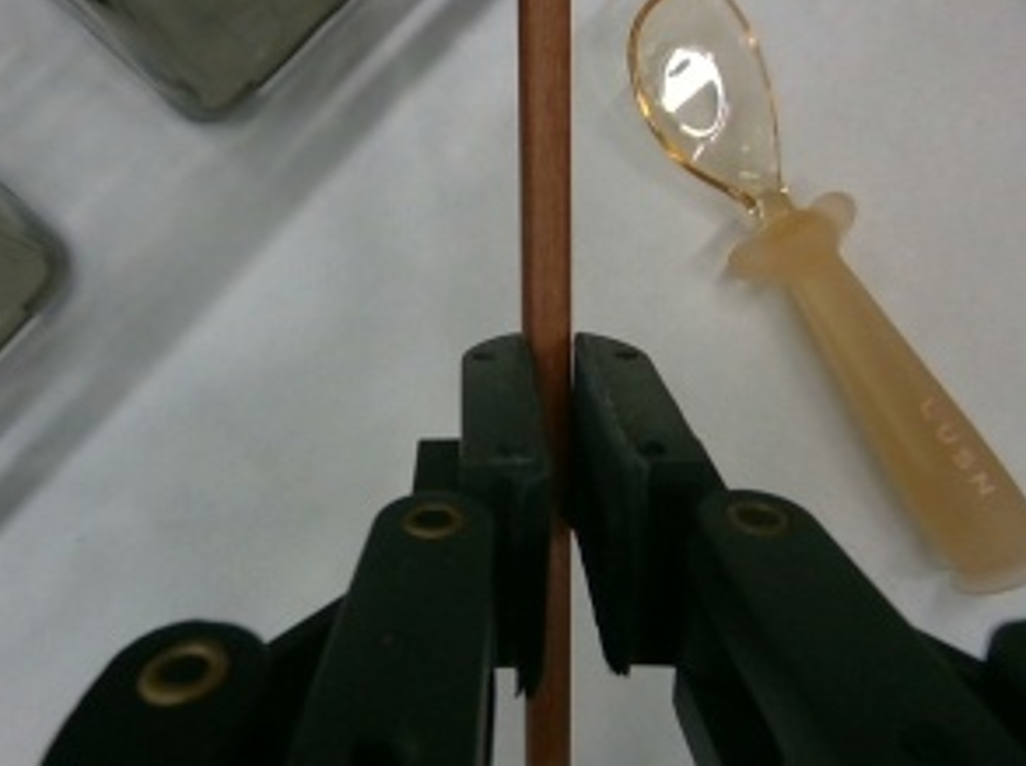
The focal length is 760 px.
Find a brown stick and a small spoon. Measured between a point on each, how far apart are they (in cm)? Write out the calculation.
Brown stick: pixel (551, 736), depth ≈ 9.3 cm
Small spoon: pixel (702, 82), depth ≈ 16.3 cm
Difference across the image ≈ 11.2 cm
Depth difference = 16.3 - 9.3 = 7.0 cm
Distance = √(difference across the image² + depth difference²) = √(11.2² + 7.0²) = 13.2 cm
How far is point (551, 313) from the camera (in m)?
0.09
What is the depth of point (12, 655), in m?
0.14
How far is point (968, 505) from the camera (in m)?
0.14
